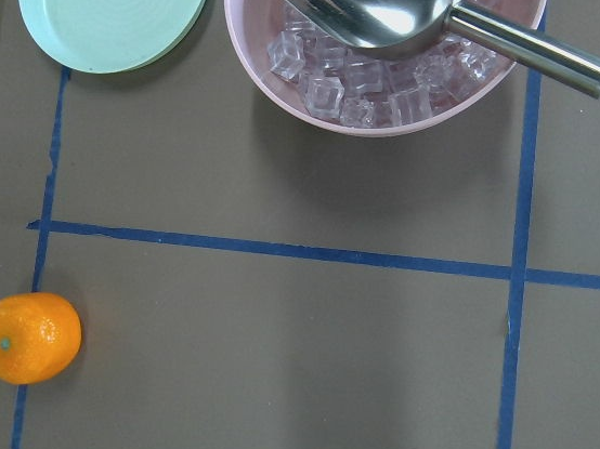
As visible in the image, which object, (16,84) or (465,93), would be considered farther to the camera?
(16,84)

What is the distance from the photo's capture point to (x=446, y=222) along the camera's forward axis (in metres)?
0.382

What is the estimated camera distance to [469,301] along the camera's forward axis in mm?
375

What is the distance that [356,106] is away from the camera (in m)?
0.351

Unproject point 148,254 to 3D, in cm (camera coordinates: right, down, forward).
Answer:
(-13.0, 2.6, 43.4)

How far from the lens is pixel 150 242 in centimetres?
43.5

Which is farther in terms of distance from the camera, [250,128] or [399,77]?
[250,128]

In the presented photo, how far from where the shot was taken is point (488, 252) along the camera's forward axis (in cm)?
37.4

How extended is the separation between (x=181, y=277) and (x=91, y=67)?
203mm

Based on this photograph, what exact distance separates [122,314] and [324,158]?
218 mm

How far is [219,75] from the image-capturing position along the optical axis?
43.1cm

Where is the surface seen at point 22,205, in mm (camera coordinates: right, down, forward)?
(-255, -18, 466)

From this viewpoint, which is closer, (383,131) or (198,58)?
(383,131)

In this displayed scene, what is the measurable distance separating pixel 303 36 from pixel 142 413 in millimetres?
332

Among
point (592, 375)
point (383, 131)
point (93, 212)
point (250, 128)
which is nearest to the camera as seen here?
point (383, 131)

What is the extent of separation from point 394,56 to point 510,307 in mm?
201

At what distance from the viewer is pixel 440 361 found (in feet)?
1.237

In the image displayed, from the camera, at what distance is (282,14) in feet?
1.201

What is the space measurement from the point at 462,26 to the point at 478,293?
0.193 meters

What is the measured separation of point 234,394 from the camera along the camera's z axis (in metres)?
0.410

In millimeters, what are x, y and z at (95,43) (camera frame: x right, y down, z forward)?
(-184, -163, 454)

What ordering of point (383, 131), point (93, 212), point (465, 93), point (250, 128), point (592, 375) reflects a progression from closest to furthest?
point (383, 131) < point (465, 93) < point (592, 375) < point (250, 128) < point (93, 212)

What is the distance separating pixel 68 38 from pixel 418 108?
329 mm
